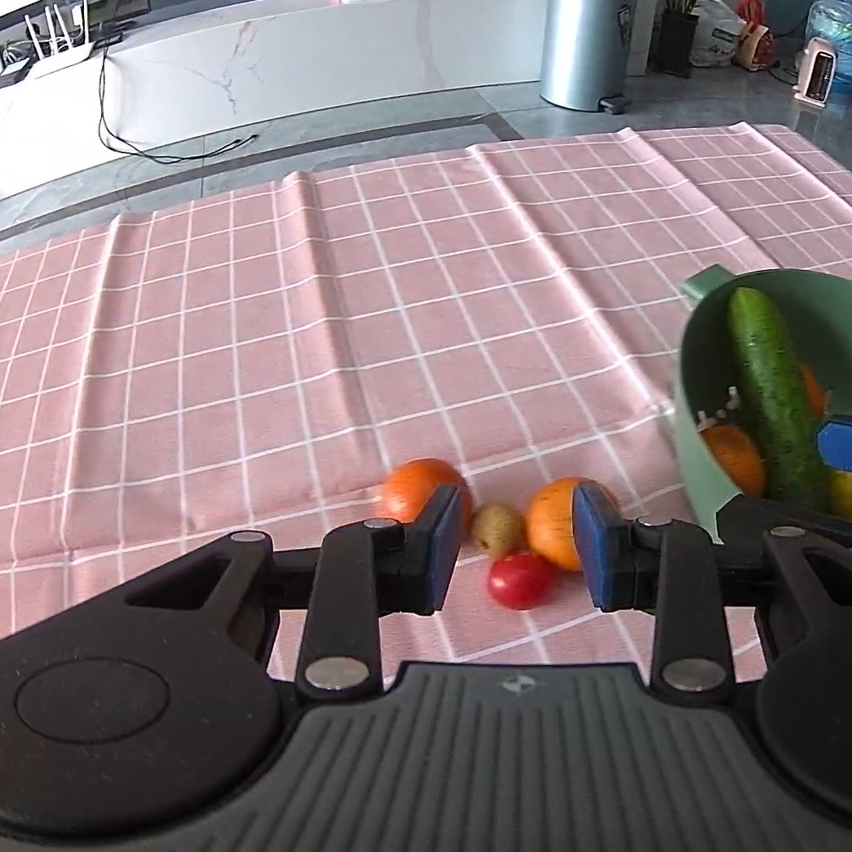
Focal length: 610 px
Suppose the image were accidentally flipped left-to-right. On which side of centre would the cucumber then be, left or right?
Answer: Left.
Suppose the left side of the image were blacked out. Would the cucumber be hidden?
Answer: No.
